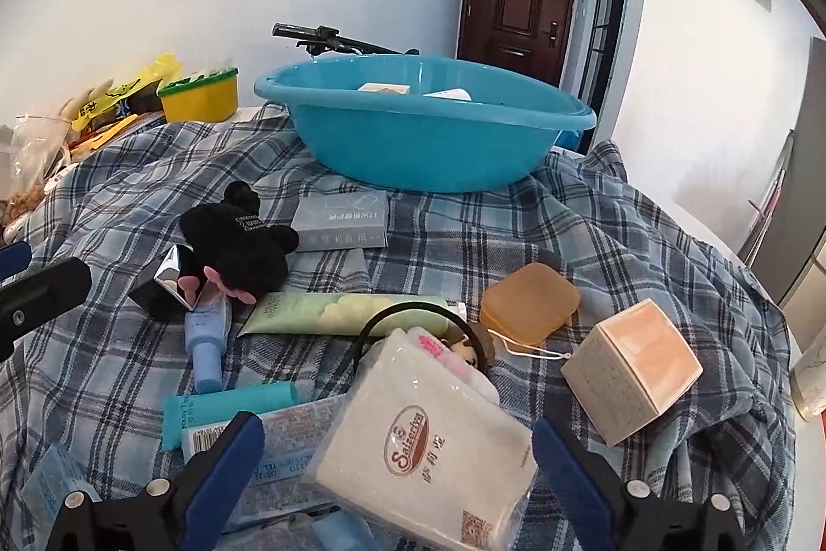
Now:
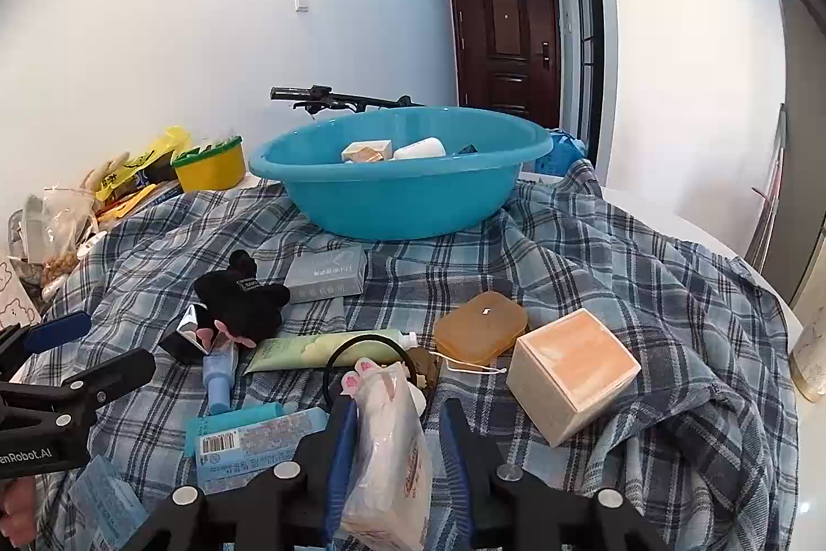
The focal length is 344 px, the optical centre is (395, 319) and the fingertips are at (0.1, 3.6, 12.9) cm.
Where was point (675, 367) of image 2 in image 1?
[721, 372]
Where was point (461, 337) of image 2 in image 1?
[513, 314]
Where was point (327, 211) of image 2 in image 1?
[342, 147]
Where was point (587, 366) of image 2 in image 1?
[662, 363]
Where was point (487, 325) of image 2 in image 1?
[539, 302]
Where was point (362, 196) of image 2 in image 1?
[386, 133]
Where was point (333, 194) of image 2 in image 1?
[353, 127]
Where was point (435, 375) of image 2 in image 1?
[492, 357]
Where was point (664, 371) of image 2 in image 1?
[712, 375]
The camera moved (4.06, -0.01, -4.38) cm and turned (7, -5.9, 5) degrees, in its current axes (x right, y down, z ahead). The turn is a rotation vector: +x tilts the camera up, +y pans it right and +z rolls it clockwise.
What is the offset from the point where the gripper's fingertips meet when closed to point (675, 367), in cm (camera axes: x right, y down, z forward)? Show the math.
Same point in image 1: (721, 372)
Lens distortion: too large to triangulate
Depth ≈ 14.6 cm
Right of the camera ≈ 16.0 cm
Down from the camera ≈ 2.7 cm
From the fingertips = (right, down, depth) − fingertips = (16.0, 2.7, 14.6) − (0.1, 3.6, 12.9) = (15.9, -0.9, 1.7) cm
Between the fingers? no
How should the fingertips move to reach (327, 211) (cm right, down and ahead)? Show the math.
Same point in image 1: (342, 147)
Lens distortion: large, but it has little effect on this depth
Without the rotation = (342, 147) rotated by (-7, 5.9, -5) degrees = (367, 202)
Parallax in x = 367 − 327 = 40 px
Pixels from centre = 367 − 395 = -28 px
Depth = (focal length × move right − pixels from centre × move ahead) ÷ parallax = (344 × 4.06 − (-28) × (-4.38)) ÷ 40 = (1396.64 − 122.64) ÷ 40 = 1274 ÷ 40 = 31.9 cm
Right of the camera ≈ -6.6 cm
Down from the camera ≈ -10.5 cm
From the fingertips = (right, down, depth) − fingertips = (-6.6, -10.5, 31.9) − (0.1, 3.6, 12.9) = (-6.7, -14.1, 19.0) cm
Between the fingers? no
